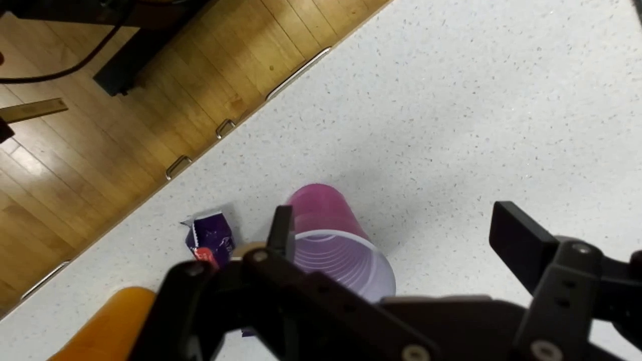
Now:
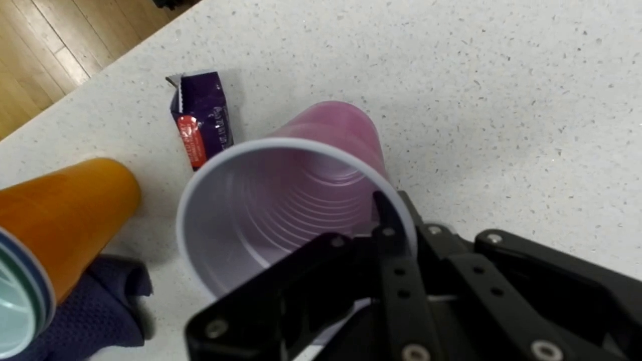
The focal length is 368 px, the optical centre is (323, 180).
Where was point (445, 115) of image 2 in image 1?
[396, 204]
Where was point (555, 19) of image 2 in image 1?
[456, 130]
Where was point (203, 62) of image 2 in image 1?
[205, 201]
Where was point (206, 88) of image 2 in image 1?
[214, 225]
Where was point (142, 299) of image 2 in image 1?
out of view
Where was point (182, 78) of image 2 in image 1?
[195, 221]
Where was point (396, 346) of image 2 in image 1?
on the gripper
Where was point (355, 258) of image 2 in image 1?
on the gripper
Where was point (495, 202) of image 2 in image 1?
[446, 256]
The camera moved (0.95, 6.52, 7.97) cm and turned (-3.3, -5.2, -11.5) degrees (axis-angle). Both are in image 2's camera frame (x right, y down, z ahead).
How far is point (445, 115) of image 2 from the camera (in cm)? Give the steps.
In image 1: (396, 204)
Lens distortion: small
With the camera's turn undone = (396, 204) rotated by (3.3, 5.2, 11.5) degrees = (427, 201)
Parallax in y = 201 - 115 = 86 px
Pixels from centre = 201 - 180 = 21 px
Depth = (focal length * move down - pixels from centre * move ahead) / parallax = (368 * 6.52 - 21 * 7.97) / 86 = (2399.36 - 167.37) / 86 = 2231.99 / 86 = 26.0 cm
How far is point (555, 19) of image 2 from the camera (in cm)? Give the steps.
In image 1: (456, 130)
Lens distortion: small
With the camera's turn undone = (456, 130) rotated by (3.3, 5.2, 11.5) degrees = (506, 138)
Parallax in y = 138 - 19 = 119 px
Pixels from centre = 138 - 180 = -42 px
Depth = (focal length * move down - pixels from centre * move ahead) / parallax = (368 * 6.52 - (-42) * 7.97) / 119 = (2399.36 - (-334.74)) / 119 = 2734.1 / 119 = 23.0 cm
